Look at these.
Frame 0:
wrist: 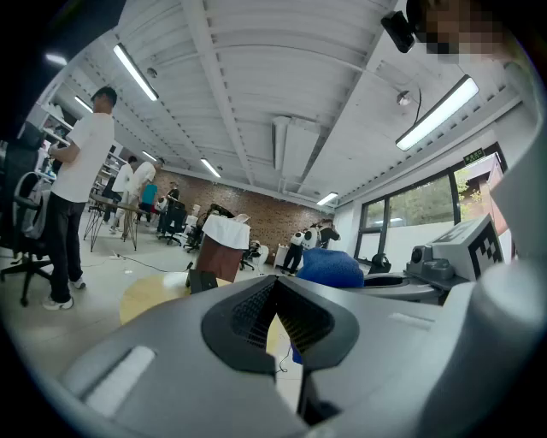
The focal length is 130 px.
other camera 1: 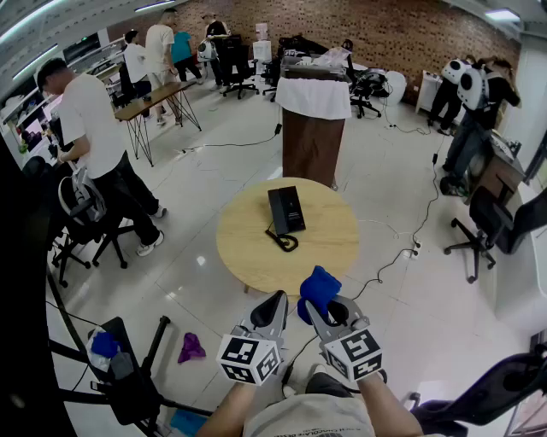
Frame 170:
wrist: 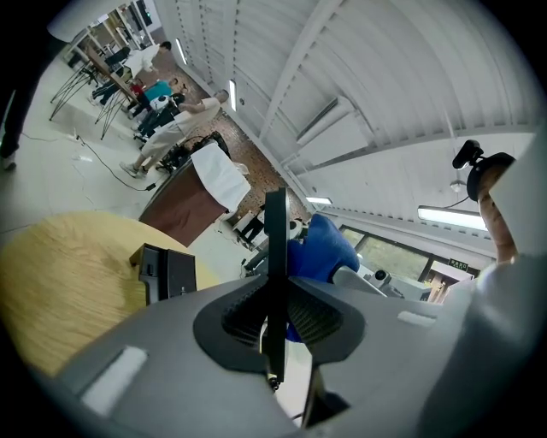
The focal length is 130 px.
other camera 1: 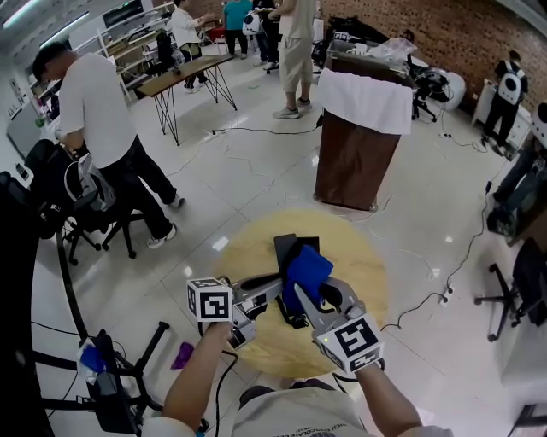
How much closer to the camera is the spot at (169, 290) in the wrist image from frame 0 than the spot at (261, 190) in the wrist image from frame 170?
4.05 metres
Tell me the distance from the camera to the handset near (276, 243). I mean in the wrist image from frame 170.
0.11 metres
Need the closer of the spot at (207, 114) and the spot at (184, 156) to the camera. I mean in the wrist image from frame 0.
The spot at (207, 114)
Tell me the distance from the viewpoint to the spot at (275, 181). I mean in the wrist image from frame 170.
4.60 metres
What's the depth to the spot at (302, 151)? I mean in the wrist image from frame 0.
2.22 metres
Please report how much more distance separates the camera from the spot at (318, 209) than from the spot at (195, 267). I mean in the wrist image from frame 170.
4.65 metres
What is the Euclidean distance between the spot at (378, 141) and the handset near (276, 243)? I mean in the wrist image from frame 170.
2.35 metres
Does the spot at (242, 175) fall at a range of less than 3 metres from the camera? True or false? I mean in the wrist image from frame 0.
False
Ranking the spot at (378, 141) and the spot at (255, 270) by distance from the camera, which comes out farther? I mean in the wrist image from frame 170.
The spot at (255, 270)
